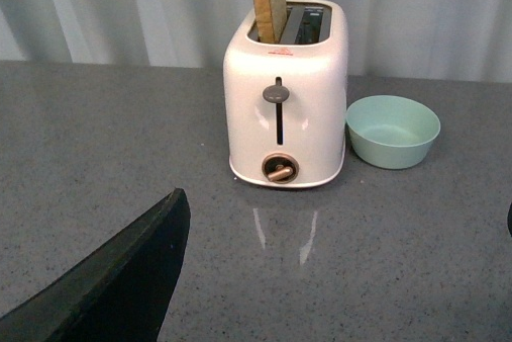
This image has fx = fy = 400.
> The toaster: which way does the pale green bowl at (394, 131) have to move to get there, right or left?
left
> depth relative to the camera, the pale green bowl at (394, 131) vs the toaster: farther or closer?
farther
> Hey, can you tell me if the toaster is narrower than 60mm? Reply YES or NO.
NO
